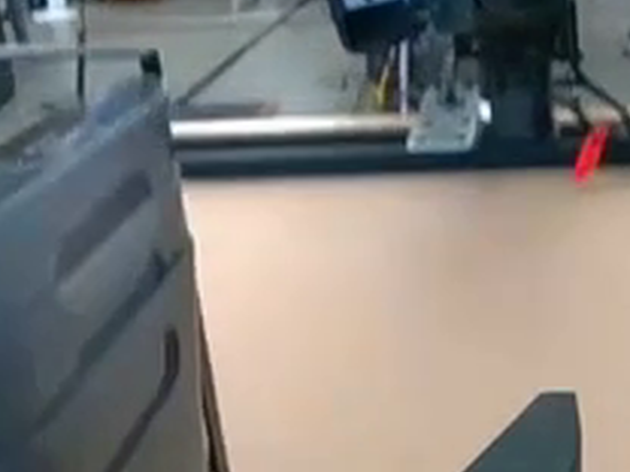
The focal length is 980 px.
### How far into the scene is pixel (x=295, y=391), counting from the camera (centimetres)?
about 37.9 cm

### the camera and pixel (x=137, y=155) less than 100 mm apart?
no

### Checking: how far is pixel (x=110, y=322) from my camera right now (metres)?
about 0.261 m

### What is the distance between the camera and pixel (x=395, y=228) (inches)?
about 19.3 in

